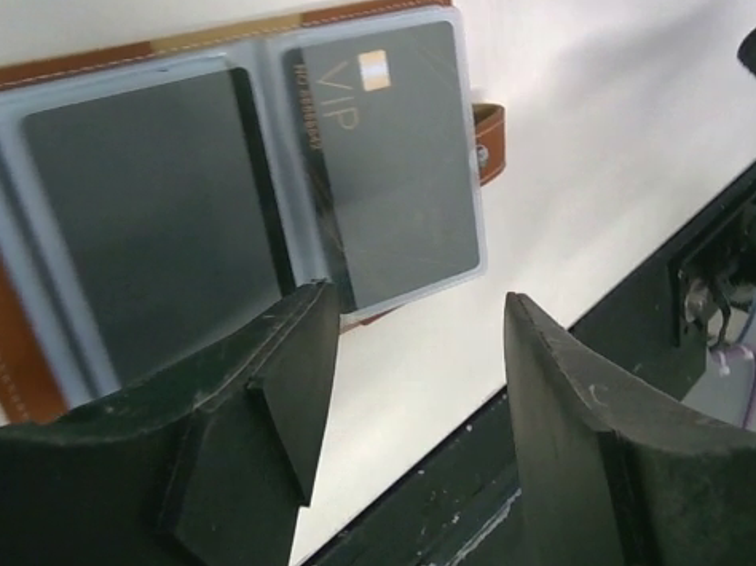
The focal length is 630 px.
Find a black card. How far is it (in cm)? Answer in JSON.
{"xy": [383, 106], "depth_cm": 19.7}
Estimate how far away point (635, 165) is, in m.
0.327
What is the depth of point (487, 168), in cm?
22.4
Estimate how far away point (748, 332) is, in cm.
50.9
